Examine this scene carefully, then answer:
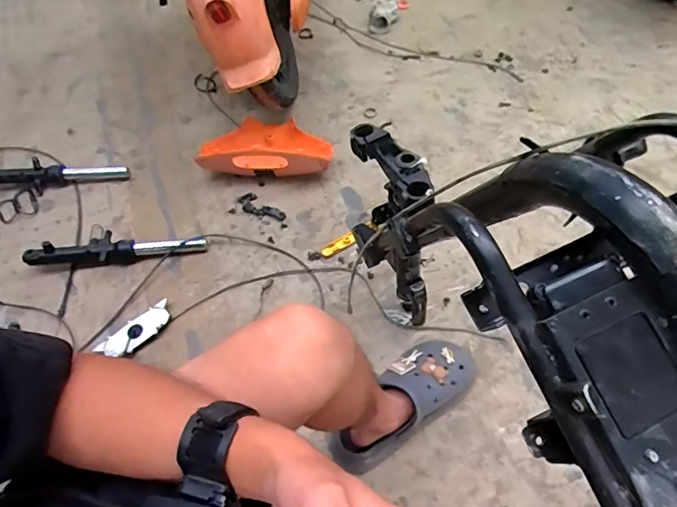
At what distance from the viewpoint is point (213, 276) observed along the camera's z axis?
3.011ft

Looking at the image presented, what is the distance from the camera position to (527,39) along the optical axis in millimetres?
1265

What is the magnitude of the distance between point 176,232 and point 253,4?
0.466m

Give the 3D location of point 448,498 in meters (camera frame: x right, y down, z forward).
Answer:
(0.166, 0.371, 0.703)

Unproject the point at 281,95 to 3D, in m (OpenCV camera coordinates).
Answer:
(-0.121, -0.335, 0.983)

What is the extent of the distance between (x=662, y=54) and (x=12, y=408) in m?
1.531

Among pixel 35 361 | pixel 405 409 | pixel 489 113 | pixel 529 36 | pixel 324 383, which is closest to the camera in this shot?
pixel 35 361

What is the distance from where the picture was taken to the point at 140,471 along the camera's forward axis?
0.328 meters

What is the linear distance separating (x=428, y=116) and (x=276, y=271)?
53.5 centimetres

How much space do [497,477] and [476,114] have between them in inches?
31.36

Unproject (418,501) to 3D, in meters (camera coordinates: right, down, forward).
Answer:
(0.121, 0.376, 0.705)

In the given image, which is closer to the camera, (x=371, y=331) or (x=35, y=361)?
(x=35, y=361)

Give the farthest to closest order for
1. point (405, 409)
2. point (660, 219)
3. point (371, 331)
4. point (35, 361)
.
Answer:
point (371, 331) > point (405, 409) > point (35, 361) > point (660, 219)

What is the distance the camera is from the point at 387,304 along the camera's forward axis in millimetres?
888

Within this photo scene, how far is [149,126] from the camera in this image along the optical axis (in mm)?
1104

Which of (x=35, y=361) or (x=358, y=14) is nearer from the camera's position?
(x=35, y=361)

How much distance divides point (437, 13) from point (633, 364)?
4.300ft

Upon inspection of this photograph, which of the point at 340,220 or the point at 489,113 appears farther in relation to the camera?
the point at 489,113

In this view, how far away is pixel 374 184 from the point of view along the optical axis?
40.58 inches

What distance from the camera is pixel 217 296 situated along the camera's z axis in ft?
2.928

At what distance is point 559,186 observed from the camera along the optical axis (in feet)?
1.092

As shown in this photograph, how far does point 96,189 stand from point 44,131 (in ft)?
0.642

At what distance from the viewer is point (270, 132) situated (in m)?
1.028
